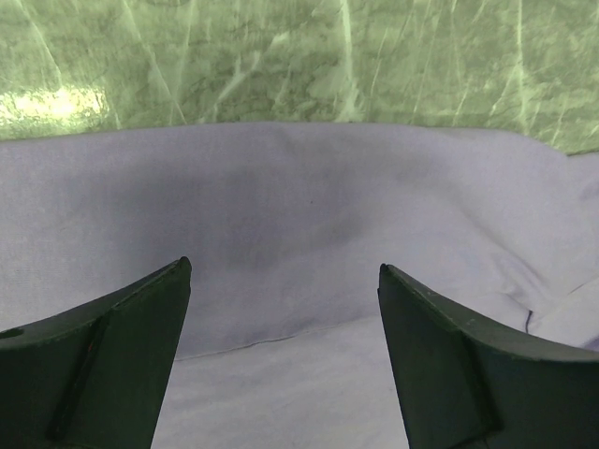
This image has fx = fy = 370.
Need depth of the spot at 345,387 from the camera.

Roughly 9.1 inches

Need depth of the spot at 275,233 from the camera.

Roughly 7.2 inches

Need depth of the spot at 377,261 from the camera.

Roughly 8.2 inches

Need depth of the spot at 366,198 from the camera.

Roughly 7.7 inches

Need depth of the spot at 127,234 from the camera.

Roughly 6.3 inches

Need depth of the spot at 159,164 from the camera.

Roughly 6.1 inches

